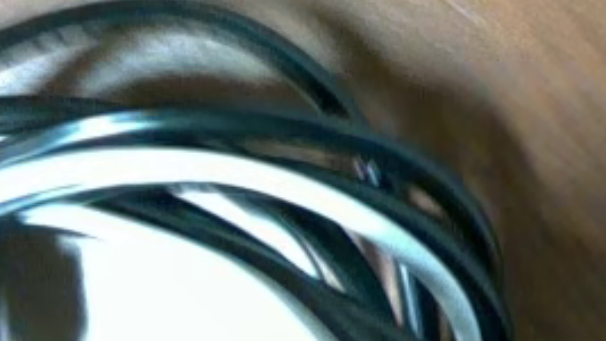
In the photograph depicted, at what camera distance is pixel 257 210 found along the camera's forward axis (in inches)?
3.69

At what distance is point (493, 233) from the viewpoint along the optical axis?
104mm

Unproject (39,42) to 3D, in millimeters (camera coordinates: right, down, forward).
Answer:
(-36, -18, 114)

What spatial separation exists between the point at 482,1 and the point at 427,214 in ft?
0.110

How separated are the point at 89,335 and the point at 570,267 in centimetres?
7.2

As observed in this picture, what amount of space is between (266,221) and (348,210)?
0.011m

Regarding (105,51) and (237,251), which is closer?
(237,251)

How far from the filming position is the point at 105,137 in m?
0.092

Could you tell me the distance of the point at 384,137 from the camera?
0.093 meters

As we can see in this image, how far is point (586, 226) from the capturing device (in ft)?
0.338

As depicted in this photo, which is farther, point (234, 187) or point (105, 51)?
point (105, 51)

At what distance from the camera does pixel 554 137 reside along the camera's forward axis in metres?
0.103

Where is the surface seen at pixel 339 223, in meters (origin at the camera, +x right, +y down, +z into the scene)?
(0.005, 0.006, 0.090)

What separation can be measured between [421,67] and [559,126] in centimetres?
2.2

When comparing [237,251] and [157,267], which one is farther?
[157,267]

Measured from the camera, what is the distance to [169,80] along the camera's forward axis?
4.46 inches

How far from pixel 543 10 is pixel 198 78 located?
0.167 ft

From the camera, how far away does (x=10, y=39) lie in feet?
0.373

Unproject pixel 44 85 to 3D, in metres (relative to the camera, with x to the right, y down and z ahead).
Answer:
(-0.036, -0.012, 0.117)

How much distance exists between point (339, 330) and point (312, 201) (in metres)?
0.015

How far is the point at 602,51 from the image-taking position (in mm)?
100
